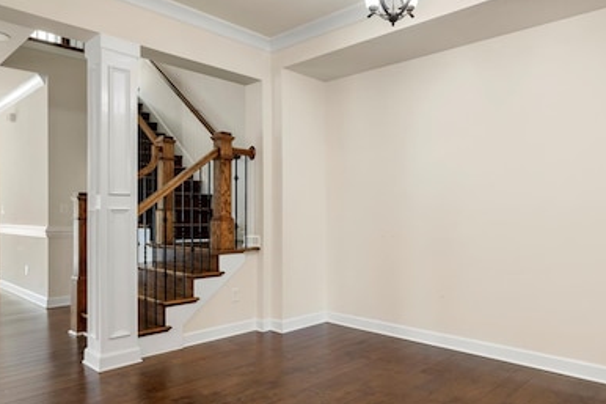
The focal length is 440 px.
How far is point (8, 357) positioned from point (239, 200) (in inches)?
97.4

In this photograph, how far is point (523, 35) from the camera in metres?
3.36

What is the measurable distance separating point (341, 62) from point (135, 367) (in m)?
3.17

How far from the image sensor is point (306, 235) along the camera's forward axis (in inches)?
182

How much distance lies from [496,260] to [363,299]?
145 cm

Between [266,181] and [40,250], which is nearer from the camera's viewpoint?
[266,181]

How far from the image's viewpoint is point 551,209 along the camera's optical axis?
3174 mm

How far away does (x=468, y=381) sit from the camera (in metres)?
2.98

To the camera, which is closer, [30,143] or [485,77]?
[485,77]

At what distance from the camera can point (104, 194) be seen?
135 inches

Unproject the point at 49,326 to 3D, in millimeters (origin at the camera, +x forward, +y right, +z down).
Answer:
(4734, -2622, 1305)

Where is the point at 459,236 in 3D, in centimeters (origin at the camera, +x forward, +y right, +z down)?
(371, 135, 30)

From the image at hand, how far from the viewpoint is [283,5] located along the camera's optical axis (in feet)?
12.3

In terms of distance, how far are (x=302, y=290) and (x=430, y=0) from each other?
2873 mm

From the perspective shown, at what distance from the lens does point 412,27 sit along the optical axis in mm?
3391

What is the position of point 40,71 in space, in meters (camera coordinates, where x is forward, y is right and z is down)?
(5.64, -3.15, -1.56)

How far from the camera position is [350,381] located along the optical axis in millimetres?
3040

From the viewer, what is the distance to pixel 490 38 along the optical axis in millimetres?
3546

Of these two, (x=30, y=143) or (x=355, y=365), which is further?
(x=30, y=143)

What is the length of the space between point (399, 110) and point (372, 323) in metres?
2.09

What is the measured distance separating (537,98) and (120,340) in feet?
12.1

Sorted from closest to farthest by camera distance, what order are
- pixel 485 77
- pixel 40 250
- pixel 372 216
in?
pixel 485 77 → pixel 372 216 → pixel 40 250

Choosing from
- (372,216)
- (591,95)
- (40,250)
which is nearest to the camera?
(591,95)
